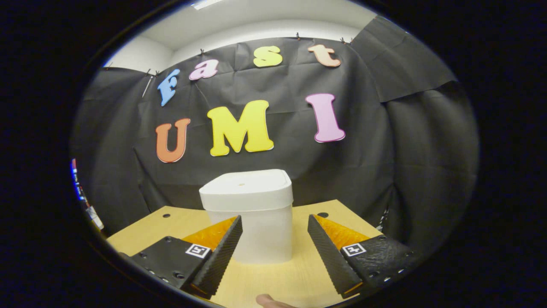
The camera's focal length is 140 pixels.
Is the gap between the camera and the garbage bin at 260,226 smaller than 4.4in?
No.

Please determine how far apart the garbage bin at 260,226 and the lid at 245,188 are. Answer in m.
roughly 0.100m

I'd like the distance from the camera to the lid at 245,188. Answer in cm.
26.0cm, roughly.

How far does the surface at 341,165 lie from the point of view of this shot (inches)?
It's 26.4in away.

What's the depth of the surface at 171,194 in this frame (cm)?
It's 68.8cm away.

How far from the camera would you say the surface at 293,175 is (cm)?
Its depth is about 68.2cm.

